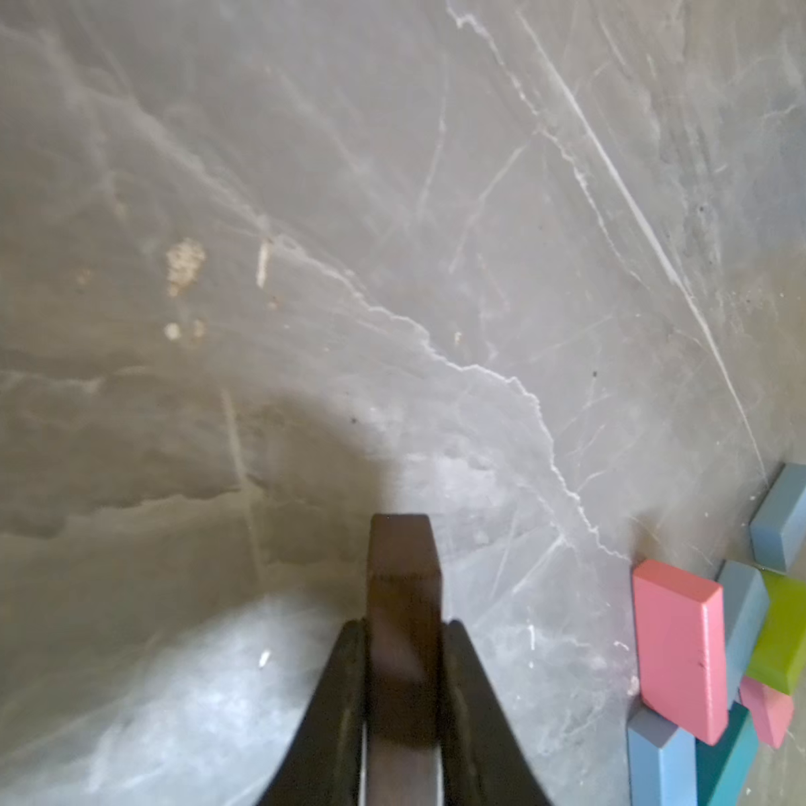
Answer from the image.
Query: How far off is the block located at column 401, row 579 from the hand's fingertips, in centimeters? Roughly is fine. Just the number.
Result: 2
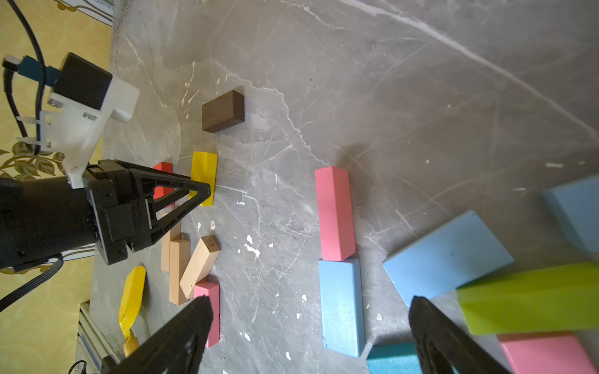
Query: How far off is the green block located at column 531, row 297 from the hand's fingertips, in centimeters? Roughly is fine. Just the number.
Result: 10
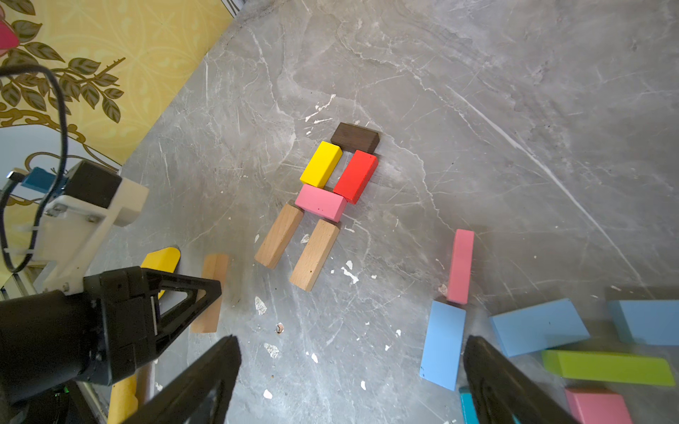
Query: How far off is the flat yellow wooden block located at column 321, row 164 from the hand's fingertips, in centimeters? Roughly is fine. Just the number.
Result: 24
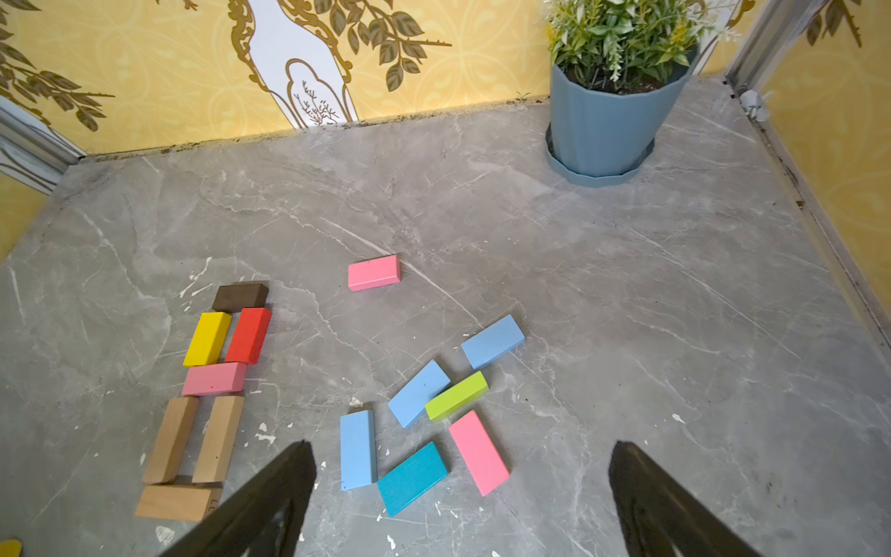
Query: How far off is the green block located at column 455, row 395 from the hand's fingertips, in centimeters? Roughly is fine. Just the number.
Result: 21
